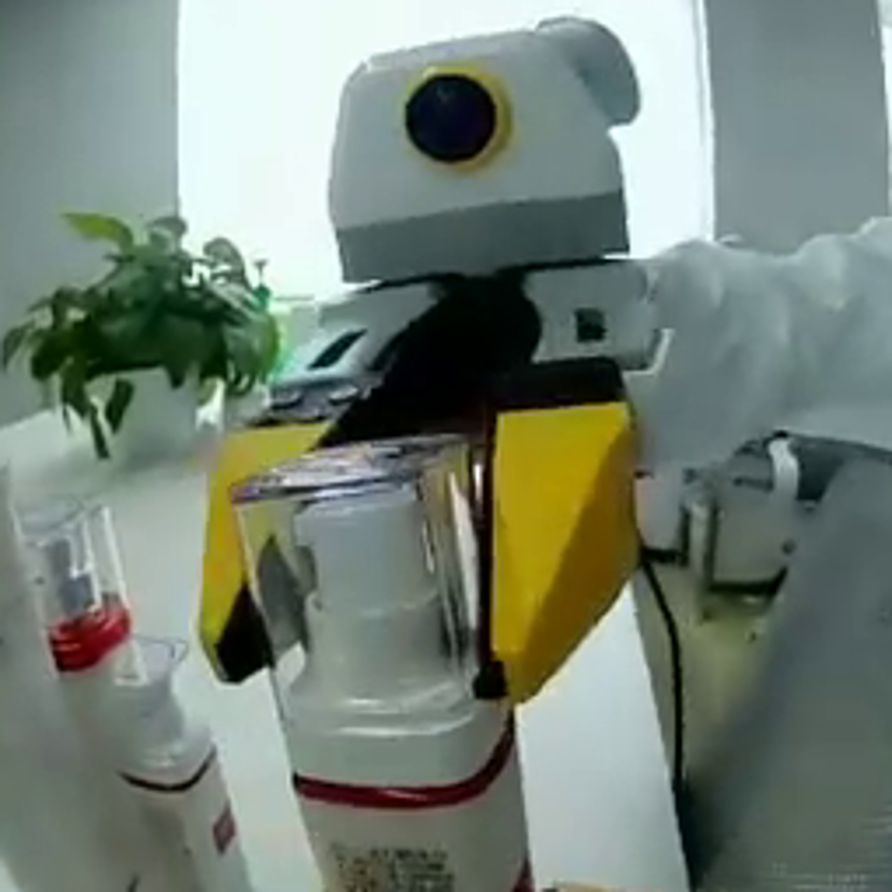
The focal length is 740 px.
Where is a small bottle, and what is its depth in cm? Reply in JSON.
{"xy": [351, 529], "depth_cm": 8.1}
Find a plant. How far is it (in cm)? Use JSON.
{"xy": [173, 309], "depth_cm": 88.0}
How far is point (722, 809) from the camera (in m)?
0.300
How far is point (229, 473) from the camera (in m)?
0.117
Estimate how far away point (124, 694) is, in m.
0.206
